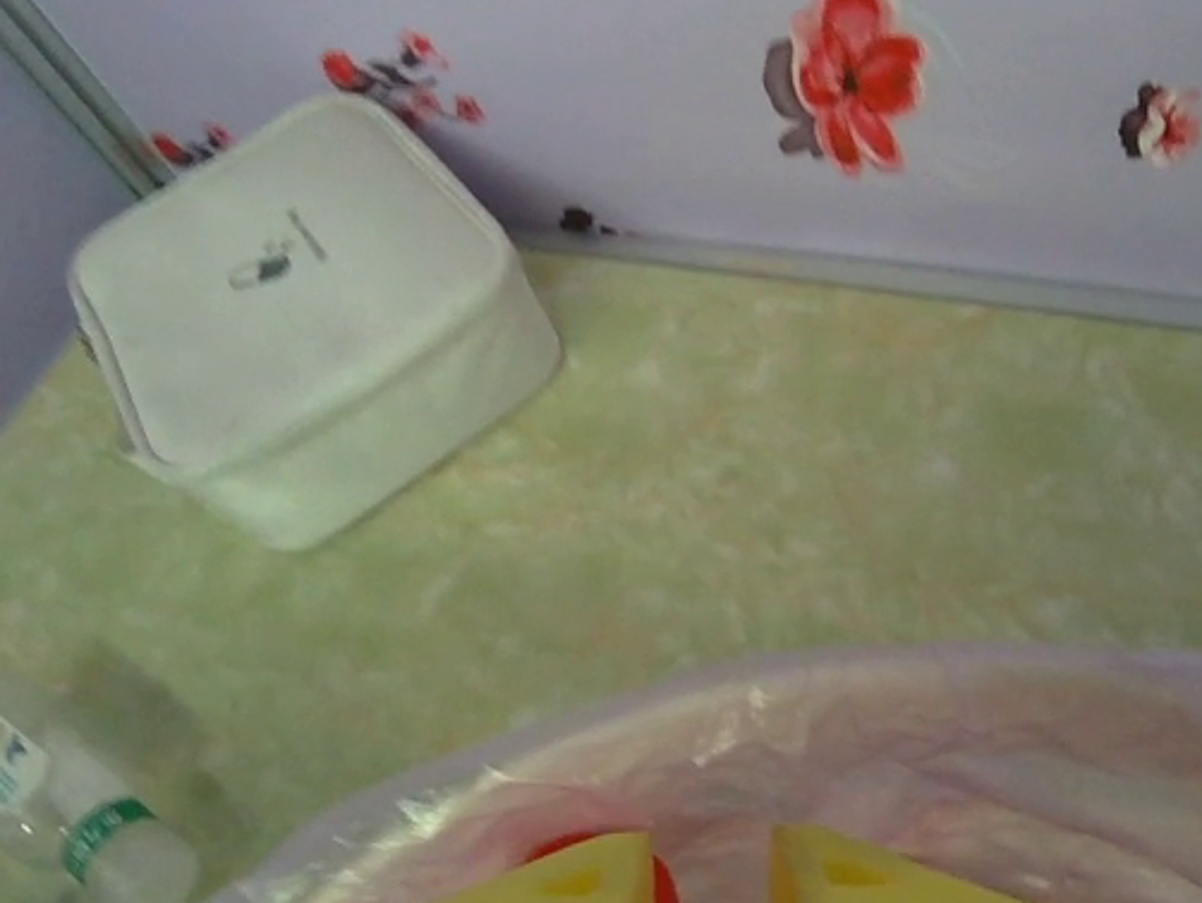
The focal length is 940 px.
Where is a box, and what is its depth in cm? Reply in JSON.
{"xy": [307, 319], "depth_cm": 51.4}
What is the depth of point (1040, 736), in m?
0.131
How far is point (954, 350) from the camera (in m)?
0.526
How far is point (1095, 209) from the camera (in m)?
0.505
